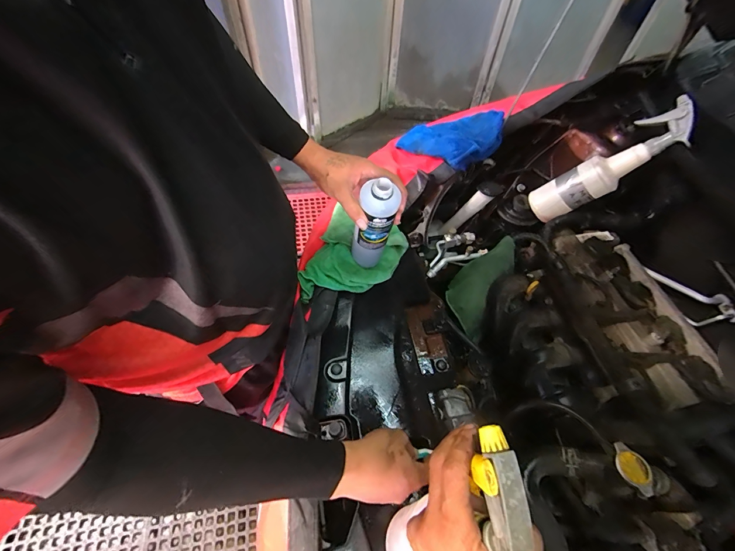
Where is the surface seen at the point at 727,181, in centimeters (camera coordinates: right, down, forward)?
(59.6, -15.6, 54.3)

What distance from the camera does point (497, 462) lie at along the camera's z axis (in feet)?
0.683

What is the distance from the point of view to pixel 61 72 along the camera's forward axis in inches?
5.83

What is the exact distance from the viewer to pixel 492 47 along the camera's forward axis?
1893mm

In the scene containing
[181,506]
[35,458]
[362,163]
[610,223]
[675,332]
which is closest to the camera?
[35,458]

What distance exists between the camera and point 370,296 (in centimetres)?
63.0

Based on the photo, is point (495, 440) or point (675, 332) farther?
point (675, 332)

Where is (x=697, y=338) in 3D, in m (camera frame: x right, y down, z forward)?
(0.601, 0.114, 0.597)

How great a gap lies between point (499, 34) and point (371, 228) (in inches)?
79.54

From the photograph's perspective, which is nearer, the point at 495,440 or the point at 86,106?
the point at 86,106

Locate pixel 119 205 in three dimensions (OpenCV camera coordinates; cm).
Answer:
(-15.0, -4.3, 19.8)

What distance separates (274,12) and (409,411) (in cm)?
174.8

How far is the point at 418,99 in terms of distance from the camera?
85.42 inches

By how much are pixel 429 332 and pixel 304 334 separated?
240 millimetres

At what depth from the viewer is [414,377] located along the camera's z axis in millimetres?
564

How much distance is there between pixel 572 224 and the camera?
29.39 inches

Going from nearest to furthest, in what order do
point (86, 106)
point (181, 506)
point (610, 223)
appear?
point (86, 106), point (181, 506), point (610, 223)

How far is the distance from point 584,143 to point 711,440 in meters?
0.637

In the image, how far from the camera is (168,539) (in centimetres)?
96.0

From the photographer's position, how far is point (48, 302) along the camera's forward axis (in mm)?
174

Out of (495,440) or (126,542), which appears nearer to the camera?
(495,440)

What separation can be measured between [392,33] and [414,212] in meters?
1.591

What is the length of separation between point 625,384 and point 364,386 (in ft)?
1.356
